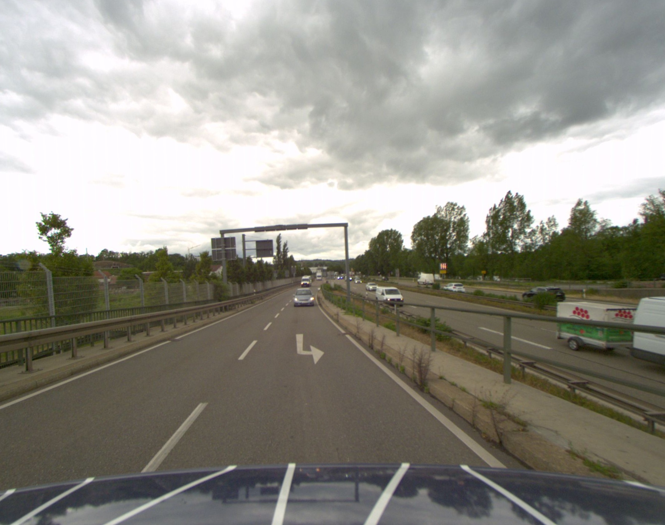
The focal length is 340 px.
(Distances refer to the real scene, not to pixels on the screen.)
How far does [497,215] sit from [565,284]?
2362cm

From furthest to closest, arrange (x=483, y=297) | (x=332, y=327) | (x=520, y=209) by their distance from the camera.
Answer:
(x=520, y=209) → (x=483, y=297) → (x=332, y=327)

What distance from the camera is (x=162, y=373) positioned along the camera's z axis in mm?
6722

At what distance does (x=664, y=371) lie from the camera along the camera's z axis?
13679mm

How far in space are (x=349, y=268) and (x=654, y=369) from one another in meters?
20.0

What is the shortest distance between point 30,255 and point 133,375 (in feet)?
22.8

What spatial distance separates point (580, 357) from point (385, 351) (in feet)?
39.3

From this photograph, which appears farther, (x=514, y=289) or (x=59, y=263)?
(x=514, y=289)

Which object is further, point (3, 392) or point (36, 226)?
point (36, 226)

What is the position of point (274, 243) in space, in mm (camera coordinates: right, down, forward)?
(-8533, -2513, 46673)

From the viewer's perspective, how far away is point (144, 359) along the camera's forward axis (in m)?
8.22

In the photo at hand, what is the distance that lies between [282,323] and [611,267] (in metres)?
67.8

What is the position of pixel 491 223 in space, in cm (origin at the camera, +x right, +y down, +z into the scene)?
(3589, -869, 8517)

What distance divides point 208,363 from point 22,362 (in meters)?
3.61

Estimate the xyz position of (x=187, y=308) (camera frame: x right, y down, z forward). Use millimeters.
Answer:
(-7814, 2446, 16874)

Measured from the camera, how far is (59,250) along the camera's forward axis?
9994 mm

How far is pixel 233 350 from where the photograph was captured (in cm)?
953

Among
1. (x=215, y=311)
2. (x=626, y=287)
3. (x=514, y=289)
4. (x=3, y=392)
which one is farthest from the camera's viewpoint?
(x=514, y=289)

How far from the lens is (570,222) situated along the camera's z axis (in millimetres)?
67816

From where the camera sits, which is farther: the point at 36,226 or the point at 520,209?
the point at 520,209

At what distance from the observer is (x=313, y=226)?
30.3 meters

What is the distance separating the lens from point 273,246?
152 feet

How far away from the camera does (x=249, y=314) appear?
74.0 feet
